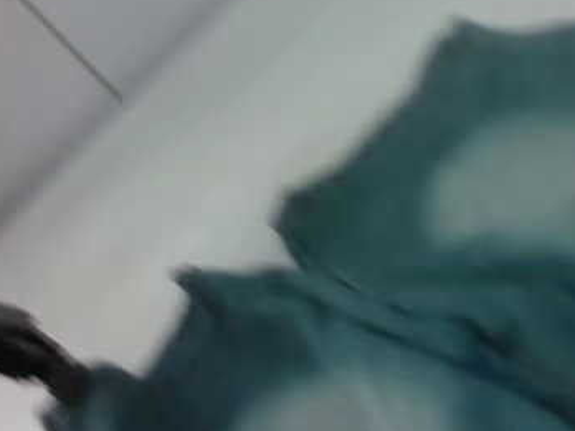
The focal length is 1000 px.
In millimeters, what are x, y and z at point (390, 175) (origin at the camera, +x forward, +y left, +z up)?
(586, -61, 23)

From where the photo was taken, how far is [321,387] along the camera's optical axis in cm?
49.7

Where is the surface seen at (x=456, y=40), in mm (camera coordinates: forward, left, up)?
(616, -105, 109)

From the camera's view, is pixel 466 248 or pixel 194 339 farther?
pixel 194 339

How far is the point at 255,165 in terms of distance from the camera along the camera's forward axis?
2.326ft

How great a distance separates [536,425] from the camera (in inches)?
15.16

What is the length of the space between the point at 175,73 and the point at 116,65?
0.07 meters

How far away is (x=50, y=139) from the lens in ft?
3.11

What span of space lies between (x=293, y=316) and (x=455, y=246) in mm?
92

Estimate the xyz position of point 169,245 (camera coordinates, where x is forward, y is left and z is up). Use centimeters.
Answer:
(70.7, 8.3, -2.1)

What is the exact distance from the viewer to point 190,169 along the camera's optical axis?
2.518 feet

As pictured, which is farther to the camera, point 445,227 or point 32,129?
point 32,129

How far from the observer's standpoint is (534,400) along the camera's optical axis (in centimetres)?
39.6

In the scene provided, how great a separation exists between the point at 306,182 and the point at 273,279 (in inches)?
4.95

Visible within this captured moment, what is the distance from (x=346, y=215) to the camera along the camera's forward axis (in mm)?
589

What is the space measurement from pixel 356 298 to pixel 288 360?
6.3cm

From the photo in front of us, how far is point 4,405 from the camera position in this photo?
69.7cm

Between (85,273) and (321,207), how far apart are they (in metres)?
0.23

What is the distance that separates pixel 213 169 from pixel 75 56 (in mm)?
259

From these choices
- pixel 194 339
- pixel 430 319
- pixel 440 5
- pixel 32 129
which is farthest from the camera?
pixel 32 129

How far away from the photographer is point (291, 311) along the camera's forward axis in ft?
1.71

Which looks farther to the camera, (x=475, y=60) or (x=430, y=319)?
(x=475, y=60)

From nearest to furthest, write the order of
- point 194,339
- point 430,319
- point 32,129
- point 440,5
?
1. point 430,319
2. point 194,339
3. point 440,5
4. point 32,129
